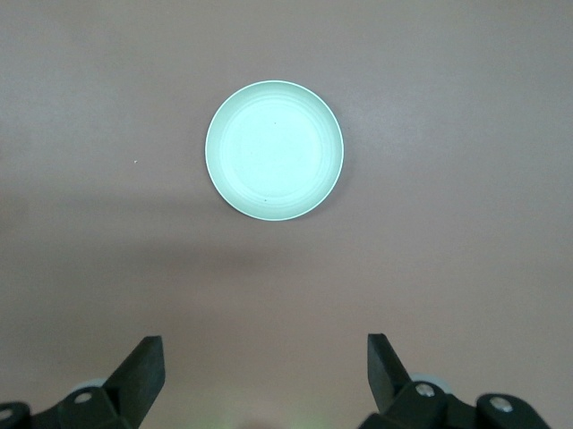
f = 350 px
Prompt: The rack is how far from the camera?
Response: No rack in view

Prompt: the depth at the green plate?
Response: 57.7 cm

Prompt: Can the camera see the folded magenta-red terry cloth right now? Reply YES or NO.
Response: NO

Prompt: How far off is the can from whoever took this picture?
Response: Not in view

